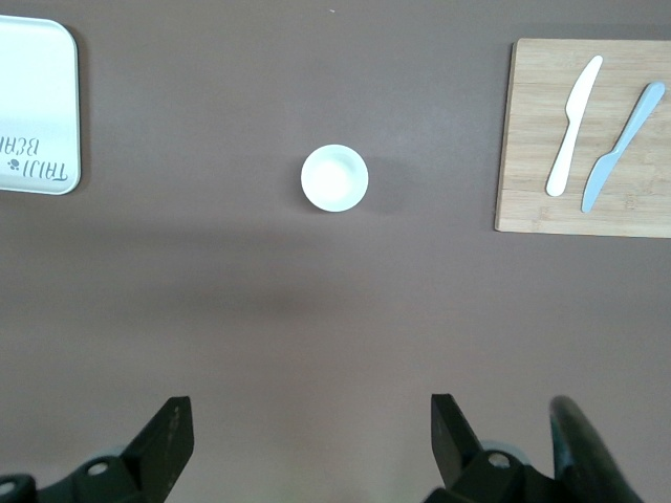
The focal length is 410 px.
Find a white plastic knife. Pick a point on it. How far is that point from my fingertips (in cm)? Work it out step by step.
Where the fingertips would meet: at (311, 400), depth: about 16.4 cm
White plastic knife: at (579, 96), depth: about 49.7 cm
Ahead = object depth - fingertip depth = 49.7 - 16.4 = 33.3 cm
Right of the fingertips: about 30.9 cm
Down from the fingertips: about -25.3 cm
Distance = sqrt(ahead^2 + right^2 + down^2) = sqrt(33.3^2 + 30.9^2 + (-25.3)^2) = 52.0 cm
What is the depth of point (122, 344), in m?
0.60
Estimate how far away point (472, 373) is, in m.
0.58
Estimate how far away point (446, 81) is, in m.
0.52
